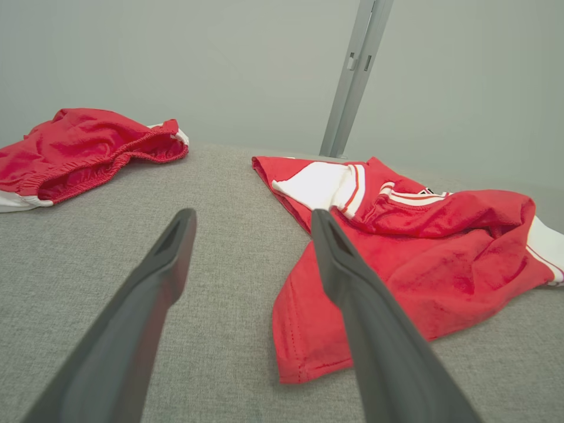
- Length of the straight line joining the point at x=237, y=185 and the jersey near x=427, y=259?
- Just about 20.1 cm.
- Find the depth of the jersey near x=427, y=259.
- The jersey near x=427, y=259 sits about 24.7 cm away.
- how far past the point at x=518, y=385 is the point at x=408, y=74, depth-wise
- Just about 46.7 cm.
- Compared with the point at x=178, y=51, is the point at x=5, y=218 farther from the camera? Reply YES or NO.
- NO
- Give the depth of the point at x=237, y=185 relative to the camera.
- The point at x=237, y=185 sits about 33.4 cm away.
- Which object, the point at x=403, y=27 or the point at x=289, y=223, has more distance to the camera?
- I think the point at x=403, y=27.
